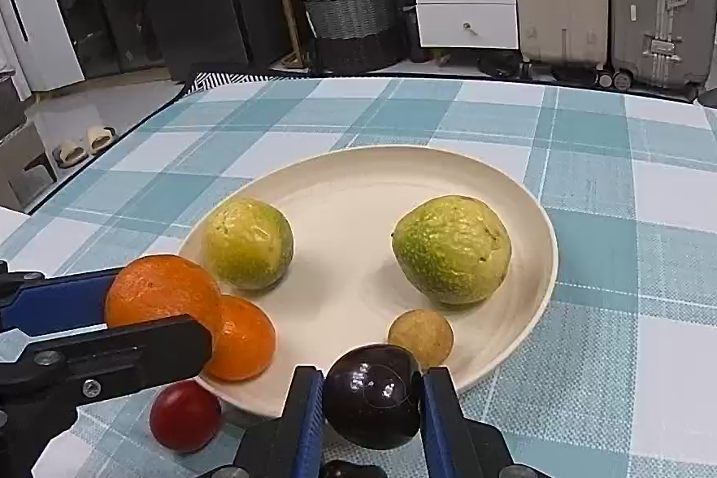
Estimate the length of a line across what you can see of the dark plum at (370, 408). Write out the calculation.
True size ≈ 2.7 cm
Edges: (370, 449), (372, 345)
Size in the image = √((372 − 370)² + (449 − 345)²) = 104 px
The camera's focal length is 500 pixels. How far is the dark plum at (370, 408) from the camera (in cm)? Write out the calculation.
Depth = focal length × true size ÷ size in the image = 500 × 2.7 ÷ 104 = 13.0 cm
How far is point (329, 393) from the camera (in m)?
0.126
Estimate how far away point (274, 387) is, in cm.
22.4
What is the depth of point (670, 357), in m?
0.203
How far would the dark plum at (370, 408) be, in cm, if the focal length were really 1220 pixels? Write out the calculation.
Depth = focal length × true size ÷ size in the image = 1220 × 2.7 ÷ 104 = 31.7 cm
